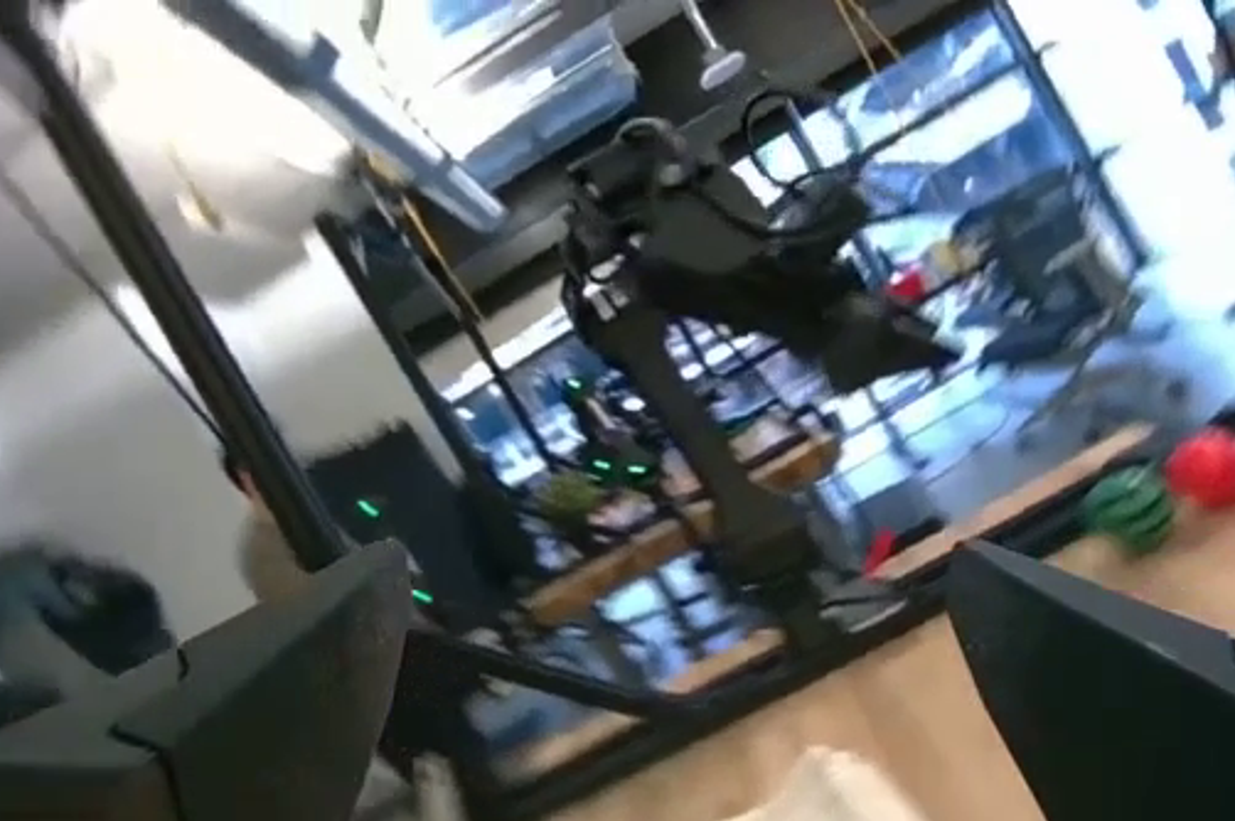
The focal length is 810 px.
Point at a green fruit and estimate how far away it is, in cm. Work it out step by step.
Pixel: (1130, 507)
Endpoints: (1114, 537), (1152, 471)
Apparent size = sqrt((1152 - 1114)**2 + (537 - 471)**2) = 76 px
Actual size ~ 6.1 cm
Distance from the camera = focal length * actual size / apparent size = 810 * 6.1 / 76 = 65.0 cm
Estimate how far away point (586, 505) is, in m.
2.107
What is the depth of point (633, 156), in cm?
50.1
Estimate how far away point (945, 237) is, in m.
4.238
